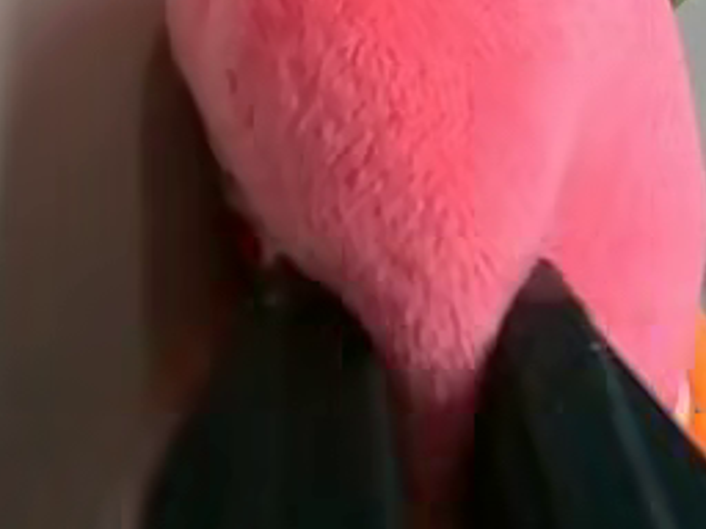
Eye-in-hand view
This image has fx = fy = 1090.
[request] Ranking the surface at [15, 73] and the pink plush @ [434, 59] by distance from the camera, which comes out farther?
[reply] surface at [15, 73]
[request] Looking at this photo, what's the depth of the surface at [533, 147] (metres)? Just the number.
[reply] 0.077
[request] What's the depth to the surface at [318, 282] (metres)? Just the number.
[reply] 0.077
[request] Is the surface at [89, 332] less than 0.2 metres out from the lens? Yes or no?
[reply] Yes
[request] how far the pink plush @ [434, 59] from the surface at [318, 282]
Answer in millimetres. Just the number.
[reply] 18
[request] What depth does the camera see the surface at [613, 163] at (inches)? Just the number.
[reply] 3.8
